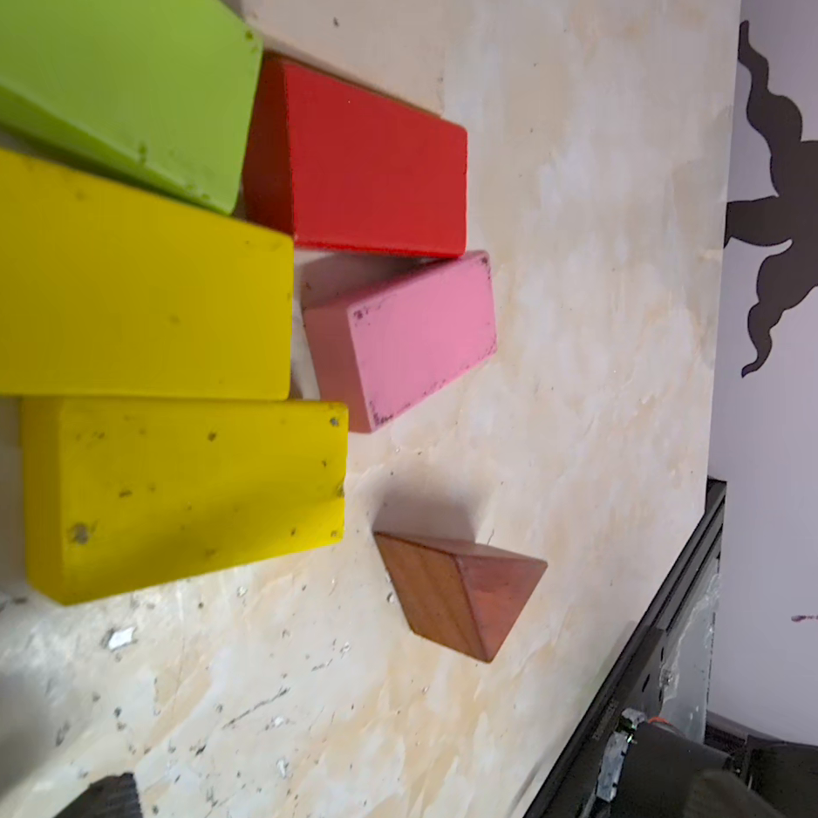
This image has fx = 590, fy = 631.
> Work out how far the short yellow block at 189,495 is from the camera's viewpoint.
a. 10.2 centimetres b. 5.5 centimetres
a
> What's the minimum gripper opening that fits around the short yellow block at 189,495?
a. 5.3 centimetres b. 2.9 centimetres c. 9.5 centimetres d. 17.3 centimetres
b
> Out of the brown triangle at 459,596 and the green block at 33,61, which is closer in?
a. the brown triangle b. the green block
b
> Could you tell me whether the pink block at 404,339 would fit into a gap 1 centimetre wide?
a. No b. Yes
a
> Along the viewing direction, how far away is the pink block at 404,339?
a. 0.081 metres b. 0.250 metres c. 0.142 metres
c
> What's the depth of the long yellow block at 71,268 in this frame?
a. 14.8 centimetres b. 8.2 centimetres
b
